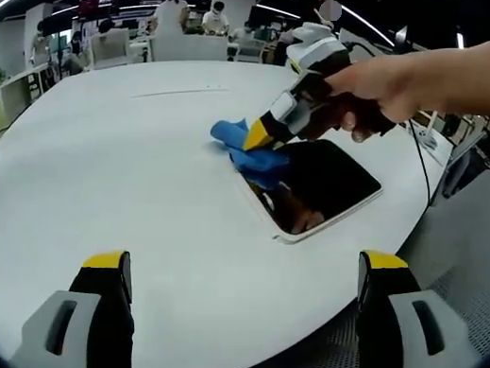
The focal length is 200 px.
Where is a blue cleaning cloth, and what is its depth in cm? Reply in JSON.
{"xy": [260, 166], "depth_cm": 26.5}
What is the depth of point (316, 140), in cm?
38.6
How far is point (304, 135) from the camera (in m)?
0.242
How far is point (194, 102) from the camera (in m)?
0.489
